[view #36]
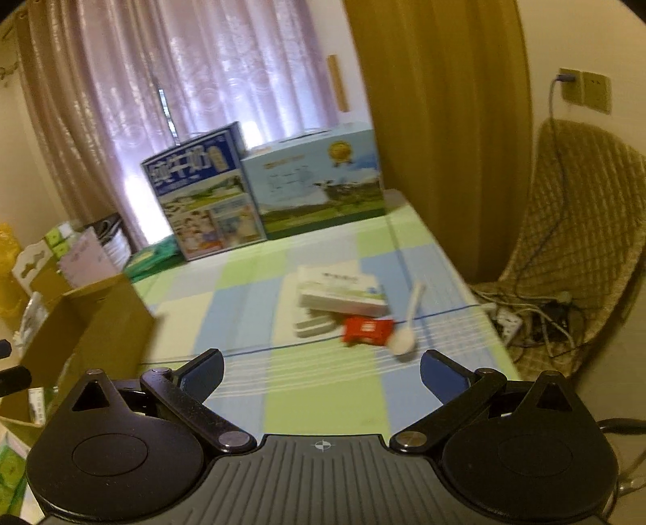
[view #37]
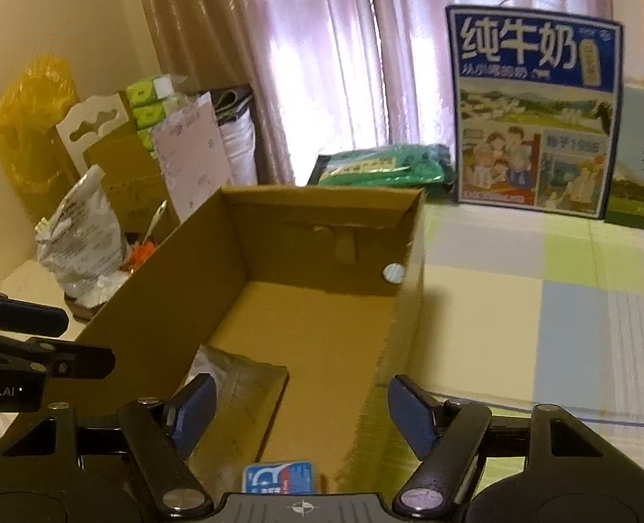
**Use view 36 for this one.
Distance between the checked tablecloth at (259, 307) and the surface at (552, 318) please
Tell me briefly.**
Looks like 0.731 metres.

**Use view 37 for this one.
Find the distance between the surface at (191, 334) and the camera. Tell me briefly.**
0.392 metres or so.

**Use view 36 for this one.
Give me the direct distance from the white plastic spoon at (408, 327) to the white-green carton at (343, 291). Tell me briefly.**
~0.105 metres

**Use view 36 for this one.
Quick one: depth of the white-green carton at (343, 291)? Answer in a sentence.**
Its depth is about 0.425 metres.

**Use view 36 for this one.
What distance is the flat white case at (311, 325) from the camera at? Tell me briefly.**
About 0.433 metres from the camera.

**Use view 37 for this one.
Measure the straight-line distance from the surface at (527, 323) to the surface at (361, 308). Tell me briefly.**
About 0.177 metres.

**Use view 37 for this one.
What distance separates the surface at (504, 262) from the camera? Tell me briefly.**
Roughly 0.451 metres.

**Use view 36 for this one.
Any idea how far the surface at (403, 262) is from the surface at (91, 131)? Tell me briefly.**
1.829 metres or so.

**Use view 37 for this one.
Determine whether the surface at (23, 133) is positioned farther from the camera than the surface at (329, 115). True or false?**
False.

